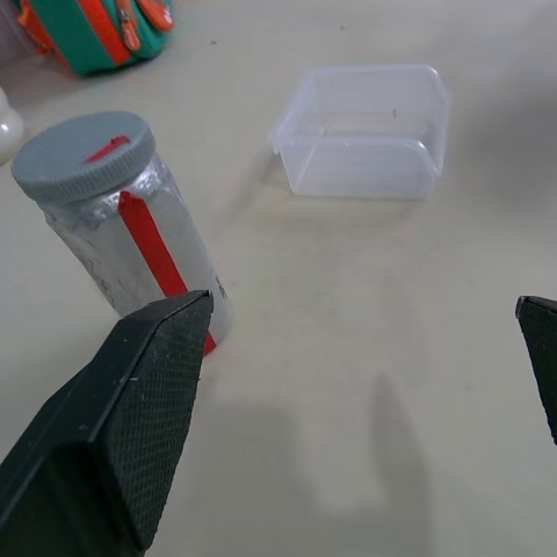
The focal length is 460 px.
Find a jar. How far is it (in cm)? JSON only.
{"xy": [93, 171], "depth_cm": 15.1}
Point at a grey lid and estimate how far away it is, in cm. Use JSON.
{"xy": [67, 165], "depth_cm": 15.5}
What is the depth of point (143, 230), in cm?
17.0
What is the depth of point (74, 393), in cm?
6.2
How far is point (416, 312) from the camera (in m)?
0.23
